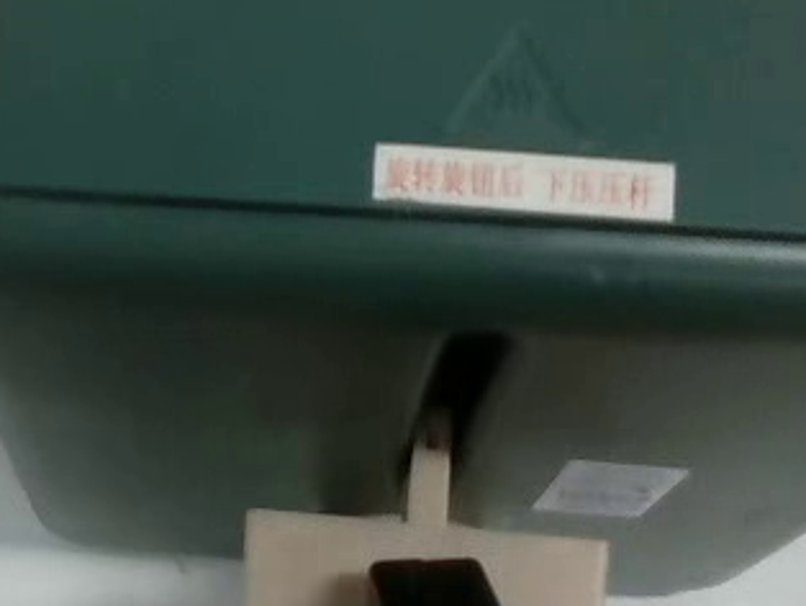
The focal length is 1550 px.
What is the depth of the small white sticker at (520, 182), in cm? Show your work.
True span ≈ 3.1 cm
Edge pixels: (373, 173), (675, 193)
Span in pixels = √((675 - 373)² + (193 - 173)²) = 303 px
Distance from the camera = focal length × true span / span in pixels = 1550 × 3.1 / 303 = 15.9 cm
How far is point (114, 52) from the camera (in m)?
0.165
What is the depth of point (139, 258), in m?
0.163
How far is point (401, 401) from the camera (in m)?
0.192
